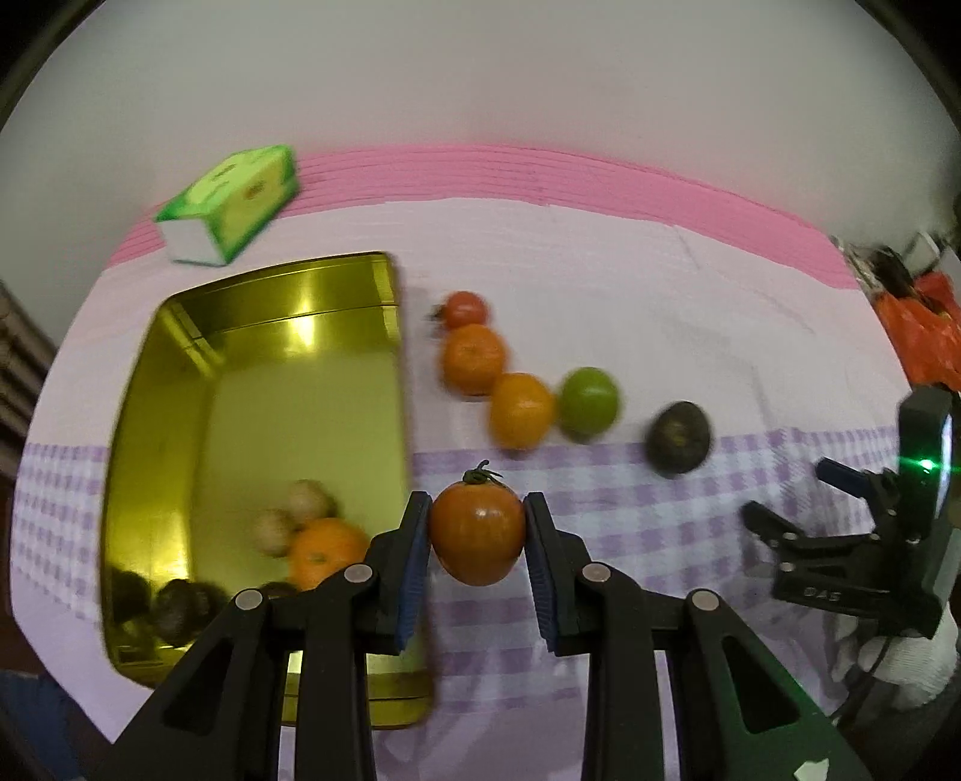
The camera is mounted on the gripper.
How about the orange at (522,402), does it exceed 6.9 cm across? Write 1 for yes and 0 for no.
0
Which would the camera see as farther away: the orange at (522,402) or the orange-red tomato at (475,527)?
the orange
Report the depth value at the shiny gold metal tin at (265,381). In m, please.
0.205 m
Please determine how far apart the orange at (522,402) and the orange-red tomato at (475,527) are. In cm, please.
9.0 cm
